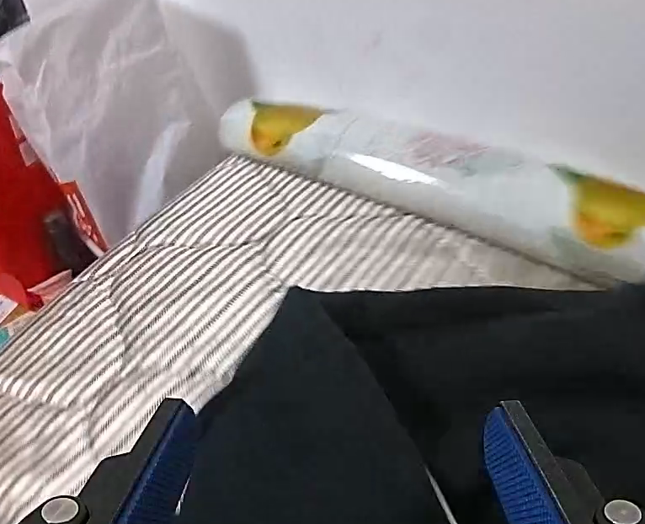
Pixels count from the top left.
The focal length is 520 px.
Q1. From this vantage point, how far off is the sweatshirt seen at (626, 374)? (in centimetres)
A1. Approximately 21.0 centimetres.

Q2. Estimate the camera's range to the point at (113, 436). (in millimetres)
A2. I'd say 248 millimetres.

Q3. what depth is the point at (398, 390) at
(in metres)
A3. I'd say 0.227 metres.

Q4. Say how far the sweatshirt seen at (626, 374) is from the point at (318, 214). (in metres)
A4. Somewhere around 0.224 metres.

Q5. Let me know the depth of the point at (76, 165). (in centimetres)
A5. Estimated at 43.4 centimetres.

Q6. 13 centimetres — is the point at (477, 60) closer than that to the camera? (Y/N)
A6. N.

